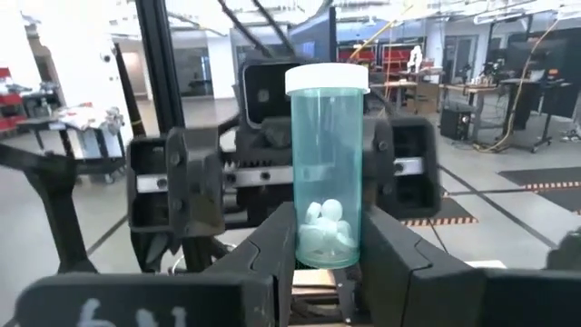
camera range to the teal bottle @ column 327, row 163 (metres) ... 0.09
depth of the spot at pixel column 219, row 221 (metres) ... 0.16
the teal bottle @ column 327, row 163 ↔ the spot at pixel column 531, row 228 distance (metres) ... 2.84
